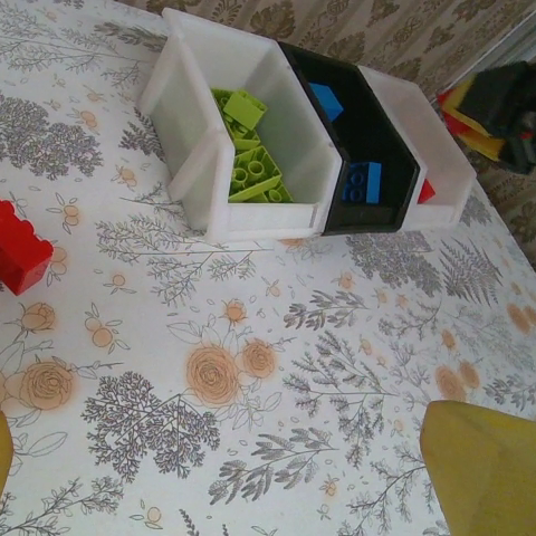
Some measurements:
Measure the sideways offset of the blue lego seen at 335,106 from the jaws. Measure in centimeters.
Approximately 12 cm to the right.
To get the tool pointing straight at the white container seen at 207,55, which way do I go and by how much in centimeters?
Needs 0 cm to the left and 7 cm up to point at the white container seen at 207,55.
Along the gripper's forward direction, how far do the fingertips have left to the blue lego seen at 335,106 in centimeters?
38 cm along the approach axis.
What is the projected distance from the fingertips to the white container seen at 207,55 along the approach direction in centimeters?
Approx. 35 cm.
